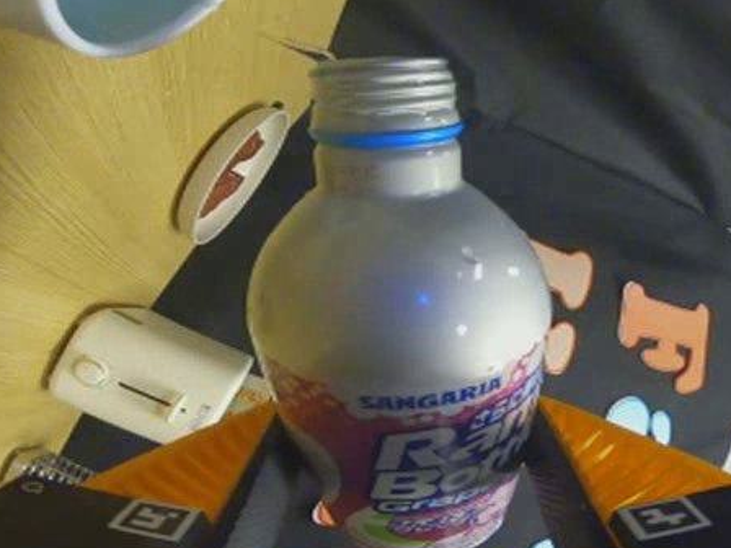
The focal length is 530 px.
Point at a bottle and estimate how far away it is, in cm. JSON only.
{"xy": [394, 294], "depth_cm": 9.4}
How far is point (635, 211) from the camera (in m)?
1.042
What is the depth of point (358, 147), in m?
0.096
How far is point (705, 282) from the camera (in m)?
1.069
